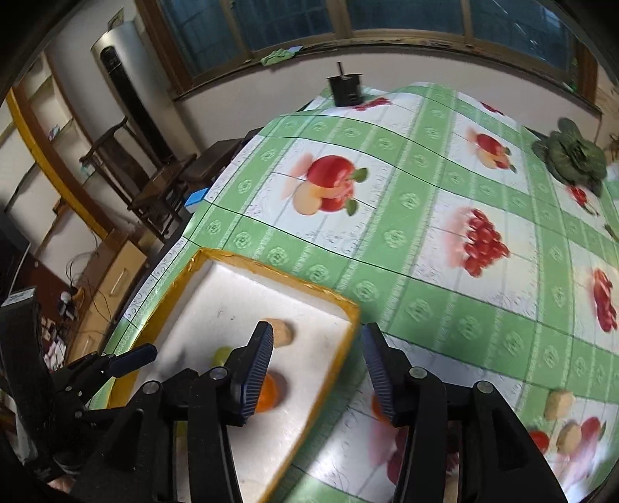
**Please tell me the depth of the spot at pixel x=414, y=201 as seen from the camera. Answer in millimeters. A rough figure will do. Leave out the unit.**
255

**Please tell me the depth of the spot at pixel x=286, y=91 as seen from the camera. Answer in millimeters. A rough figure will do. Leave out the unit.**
1091

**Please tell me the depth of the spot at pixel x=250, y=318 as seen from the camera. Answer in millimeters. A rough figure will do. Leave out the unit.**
219

